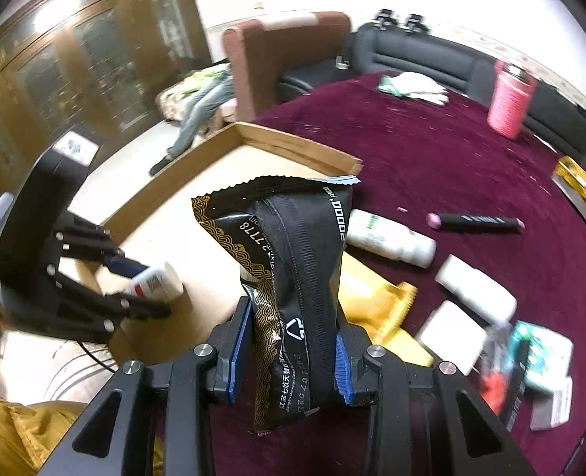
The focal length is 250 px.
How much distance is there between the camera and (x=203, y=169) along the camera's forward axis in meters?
0.331

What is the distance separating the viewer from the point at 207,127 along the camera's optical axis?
166.7 centimetres

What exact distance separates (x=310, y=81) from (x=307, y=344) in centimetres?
142.2

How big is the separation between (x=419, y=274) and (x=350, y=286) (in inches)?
3.19

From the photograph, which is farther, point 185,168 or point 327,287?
point 185,168

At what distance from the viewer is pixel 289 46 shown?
1.131 meters

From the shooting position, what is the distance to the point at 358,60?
4.097 ft

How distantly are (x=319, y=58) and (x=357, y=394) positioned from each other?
1.798m

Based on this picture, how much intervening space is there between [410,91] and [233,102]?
4.376 feet

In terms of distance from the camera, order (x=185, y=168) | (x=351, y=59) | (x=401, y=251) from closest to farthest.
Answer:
(x=401, y=251) < (x=185, y=168) < (x=351, y=59)

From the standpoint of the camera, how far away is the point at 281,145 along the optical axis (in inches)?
12.62

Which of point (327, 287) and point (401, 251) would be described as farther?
point (401, 251)

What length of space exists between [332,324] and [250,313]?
0.037m

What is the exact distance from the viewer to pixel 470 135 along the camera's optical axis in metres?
0.353

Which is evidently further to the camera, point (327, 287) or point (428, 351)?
point (428, 351)

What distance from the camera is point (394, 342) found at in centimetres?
14.7

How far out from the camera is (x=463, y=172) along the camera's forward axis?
0.293 meters

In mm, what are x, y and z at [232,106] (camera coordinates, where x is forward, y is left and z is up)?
(1435, 396, 885)

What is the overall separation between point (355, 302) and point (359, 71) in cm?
158.3

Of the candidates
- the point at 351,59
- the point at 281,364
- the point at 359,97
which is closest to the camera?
the point at 281,364

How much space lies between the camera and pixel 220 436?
14.2 cm

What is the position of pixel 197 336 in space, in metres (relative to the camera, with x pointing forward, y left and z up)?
(0.196, 0.086, -0.088)

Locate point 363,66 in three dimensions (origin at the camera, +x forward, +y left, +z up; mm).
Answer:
(1239, -451, 1104)
